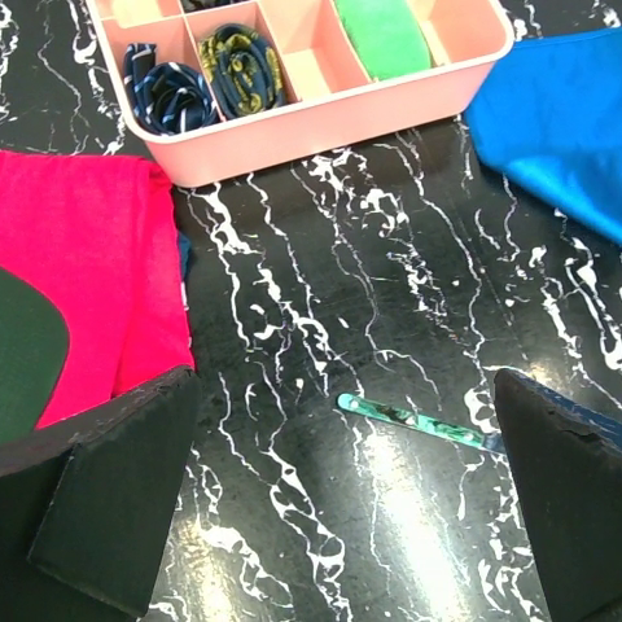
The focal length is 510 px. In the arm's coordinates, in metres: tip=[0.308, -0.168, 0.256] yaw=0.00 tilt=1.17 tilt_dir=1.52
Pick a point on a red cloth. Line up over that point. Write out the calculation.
Red cloth: pixel (79, 226)
Where the gripper would land: (313, 438)
Offset right in the image ≈ -0.177 m
Offset up in the image ≈ 0.145 m
Image right, in the arm's axes = (cos(yaw), sin(yaw)) = (cos(0.00), sin(0.00)) = (1.000, 0.000)
Image up, in the arm's axes = (-sin(yaw), cos(yaw)) = (0.000, 1.000)
Move = offset right × image right + offset up × image up = -0.177 × (1.000, 0.000) + 0.145 × (0.000, 1.000) = (-0.177, 0.145) m
Goal = tip + move = (0.308, -0.168) + (-0.177, 0.145) = (0.131, -0.023) m
Length of the move = √((-0.177)² + 0.145²) = 0.229 m
Lined up already (within 0.02 m)? 0.229 ≥ 0.02, so no
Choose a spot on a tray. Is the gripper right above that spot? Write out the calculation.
Tray: pixel (338, 109)
Where the gripper would land: (313, 438)
Offset right in the image ≈ 0.008 m
Offset up in the image ≈ 0.239 m
Image right, in the arm's axes = (cos(yaw), sin(yaw)) = (cos(0.00), sin(0.00)) = (1.000, 0.000)
Image up, in the arm's axes = (-sin(yaw), cos(yaw)) = (0.000, 1.000)
Move = offset right × image right + offset up × image up = 0.008 × (1.000, 0.000) + 0.239 × (0.000, 1.000) = (0.008, 0.239) m
Goal = tip + move = (0.308, -0.168) + (0.008, 0.239) = (0.316, 0.071) m
Length of the move = √(0.008² + 0.239²) = 0.239 m
Lined up (within 0.02 m)? 0.239 ≥ 0.02, so no
